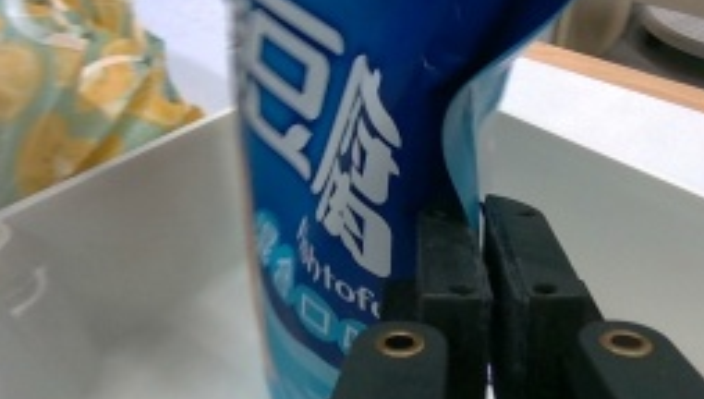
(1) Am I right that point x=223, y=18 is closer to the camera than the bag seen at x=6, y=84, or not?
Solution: no
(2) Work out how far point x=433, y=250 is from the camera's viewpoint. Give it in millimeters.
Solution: ~88 millimeters
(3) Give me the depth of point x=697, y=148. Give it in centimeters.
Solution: ~36.2 centimeters
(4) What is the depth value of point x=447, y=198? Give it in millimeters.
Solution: ~100 millimeters
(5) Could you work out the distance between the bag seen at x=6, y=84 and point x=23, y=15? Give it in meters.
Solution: ~0.049 meters
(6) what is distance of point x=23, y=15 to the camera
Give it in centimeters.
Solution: ~29.2 centimeters
